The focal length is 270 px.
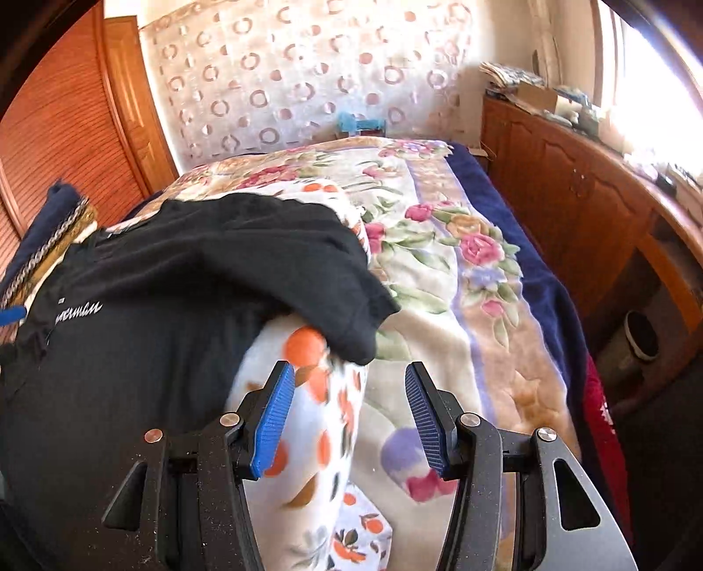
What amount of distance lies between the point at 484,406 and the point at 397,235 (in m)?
0.417

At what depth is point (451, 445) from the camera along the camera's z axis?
2.66 inches

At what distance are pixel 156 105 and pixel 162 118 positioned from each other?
0.144 m

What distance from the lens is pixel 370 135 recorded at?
1.455 metres

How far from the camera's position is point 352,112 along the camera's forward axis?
149.4 centimetres

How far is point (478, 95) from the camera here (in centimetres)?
127.6

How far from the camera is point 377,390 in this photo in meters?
0.387

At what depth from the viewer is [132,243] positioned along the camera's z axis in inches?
9.92

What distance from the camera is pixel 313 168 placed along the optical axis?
93.2 centimetres

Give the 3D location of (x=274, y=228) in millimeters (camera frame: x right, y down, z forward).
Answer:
(-57, -55, 203)

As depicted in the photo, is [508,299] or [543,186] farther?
[543,186]

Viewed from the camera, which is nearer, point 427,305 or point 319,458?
point 319,458

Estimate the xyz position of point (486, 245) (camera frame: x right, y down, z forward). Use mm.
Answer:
(325, -127, 581)

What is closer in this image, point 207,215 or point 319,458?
point 319,458

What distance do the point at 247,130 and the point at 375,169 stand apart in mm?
1300

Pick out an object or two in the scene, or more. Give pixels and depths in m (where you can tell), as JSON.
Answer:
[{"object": "wooden cabinet", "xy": [571, 185], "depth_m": 0.758}, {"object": "wooden wardrobe", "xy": [57, 123]}, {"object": "floral blanket", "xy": [462, 272], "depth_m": 0.538}]

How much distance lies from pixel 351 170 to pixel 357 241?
78.1 cm

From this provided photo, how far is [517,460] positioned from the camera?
0.061 metres
